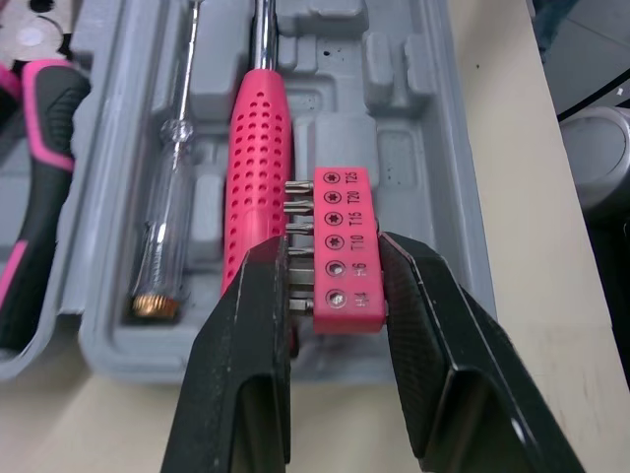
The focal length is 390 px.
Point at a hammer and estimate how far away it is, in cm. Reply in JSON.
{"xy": [258, 159], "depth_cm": 12.8}
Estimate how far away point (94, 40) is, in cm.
14.3
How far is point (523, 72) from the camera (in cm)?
16.9
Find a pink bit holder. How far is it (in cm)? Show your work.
Location: (350, 222)
Edges: (313, 250), (378, 250)
Size in pixels = 378 - 313 = 65 px
Real size ≈ 1.6 cm
Distance from the camera = focal length × real size / size in pixels = 390 × 1.6 / 65 = 9.6 cm
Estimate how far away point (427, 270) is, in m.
0.074
